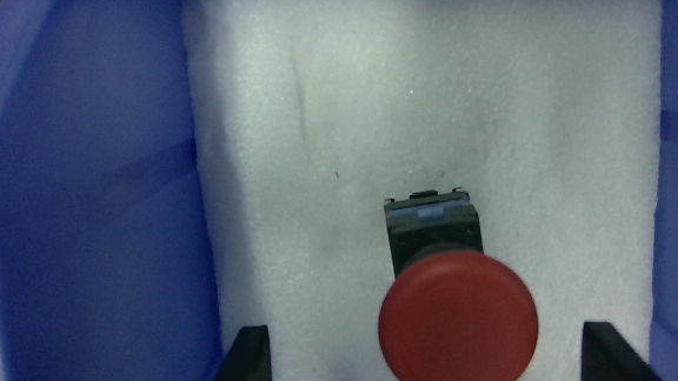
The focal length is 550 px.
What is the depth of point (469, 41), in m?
0.197
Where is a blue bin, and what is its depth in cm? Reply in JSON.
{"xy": [111, 323], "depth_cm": 13.3}
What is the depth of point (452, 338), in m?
0.127
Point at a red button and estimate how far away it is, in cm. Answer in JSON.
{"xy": [459, 323], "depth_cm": 12.7}
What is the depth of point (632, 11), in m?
0.198
